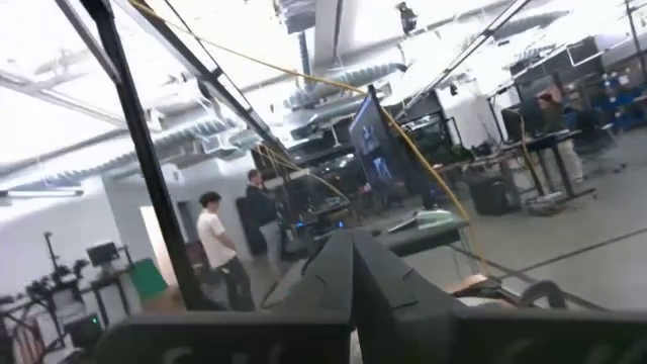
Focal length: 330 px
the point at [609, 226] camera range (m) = 3.2
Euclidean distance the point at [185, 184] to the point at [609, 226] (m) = 5.3
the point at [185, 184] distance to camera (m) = 5.1
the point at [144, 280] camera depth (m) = 5.2
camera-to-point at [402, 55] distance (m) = 5.2
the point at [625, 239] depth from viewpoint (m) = 2.9
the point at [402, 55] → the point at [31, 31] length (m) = 4.5
